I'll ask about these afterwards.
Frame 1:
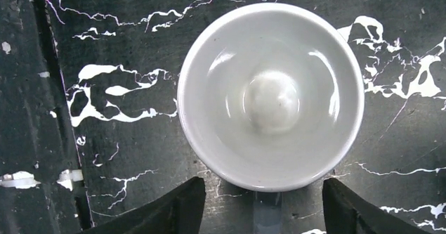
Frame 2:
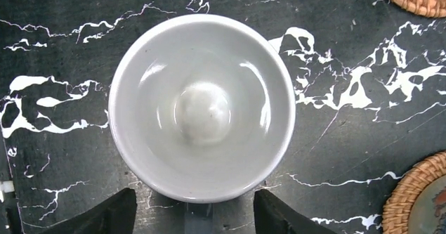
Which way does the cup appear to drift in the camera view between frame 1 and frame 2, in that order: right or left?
Left.
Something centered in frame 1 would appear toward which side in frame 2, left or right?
Left.
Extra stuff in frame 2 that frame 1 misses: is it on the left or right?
Right.
